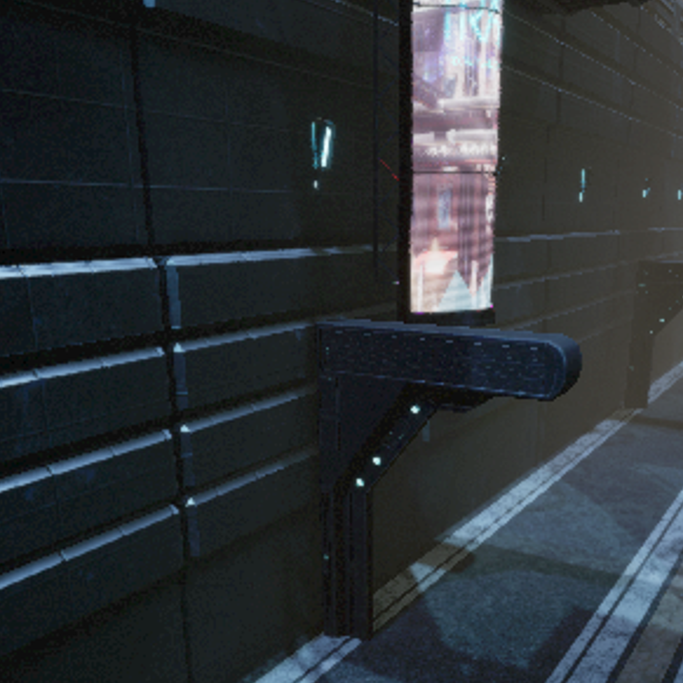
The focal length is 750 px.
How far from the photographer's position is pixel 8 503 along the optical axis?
6.94 m

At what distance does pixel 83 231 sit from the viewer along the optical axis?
781cm

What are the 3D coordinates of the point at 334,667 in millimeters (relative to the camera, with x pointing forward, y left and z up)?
(10477, 105, -4842)

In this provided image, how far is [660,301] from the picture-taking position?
982 inches

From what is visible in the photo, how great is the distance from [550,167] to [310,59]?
953 cm

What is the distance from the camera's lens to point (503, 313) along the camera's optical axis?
53.4 ft

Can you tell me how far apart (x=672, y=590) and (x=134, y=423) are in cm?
985

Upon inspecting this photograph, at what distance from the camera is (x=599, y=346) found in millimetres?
22656

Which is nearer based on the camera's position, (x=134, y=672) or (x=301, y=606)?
(x=134, y=672)

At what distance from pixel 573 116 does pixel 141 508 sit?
48.4 feet

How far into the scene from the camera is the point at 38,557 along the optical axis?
7.35 meters

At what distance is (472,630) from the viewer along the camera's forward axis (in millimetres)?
11436

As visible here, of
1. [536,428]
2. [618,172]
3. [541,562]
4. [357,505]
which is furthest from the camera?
[618,172]

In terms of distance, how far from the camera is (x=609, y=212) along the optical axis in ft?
74.3

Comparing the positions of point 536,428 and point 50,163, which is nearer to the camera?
point 50,163

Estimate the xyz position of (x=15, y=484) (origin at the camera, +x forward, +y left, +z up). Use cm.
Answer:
(702, 306, -138)

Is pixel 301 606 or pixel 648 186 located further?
pixel 648 186

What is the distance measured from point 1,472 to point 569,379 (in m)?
6.20

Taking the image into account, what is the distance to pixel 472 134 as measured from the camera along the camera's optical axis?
13.9 meters

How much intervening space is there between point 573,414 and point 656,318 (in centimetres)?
566

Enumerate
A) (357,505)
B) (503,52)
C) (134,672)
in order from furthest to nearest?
(503,52) → (357,505) → (134,672)

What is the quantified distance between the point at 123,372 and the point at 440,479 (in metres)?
8.53

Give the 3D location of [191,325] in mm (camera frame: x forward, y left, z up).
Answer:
(8770, 1706, 122)
